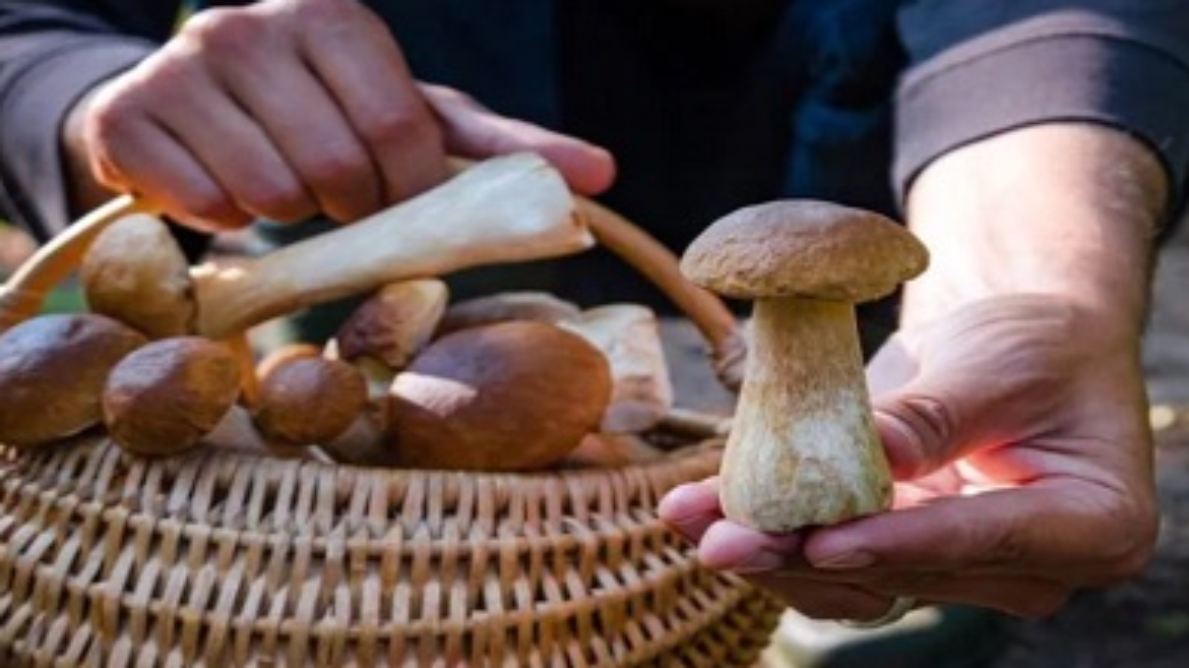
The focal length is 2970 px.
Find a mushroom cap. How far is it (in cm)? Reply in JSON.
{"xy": [803, 254], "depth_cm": 88.5}
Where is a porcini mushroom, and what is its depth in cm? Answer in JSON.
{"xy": [400, 245], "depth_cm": 106.1}
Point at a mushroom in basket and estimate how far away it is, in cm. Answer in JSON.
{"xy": [47, 376], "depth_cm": 102.1}
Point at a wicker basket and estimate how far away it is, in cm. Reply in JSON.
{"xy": [315, 623], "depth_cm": 98.7}
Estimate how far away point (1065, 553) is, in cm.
92.3
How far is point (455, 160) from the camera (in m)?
1.110
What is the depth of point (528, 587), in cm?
100.5
